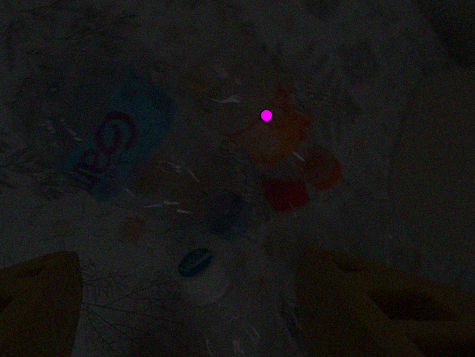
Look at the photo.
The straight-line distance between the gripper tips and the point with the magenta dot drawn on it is 6.7 inches.
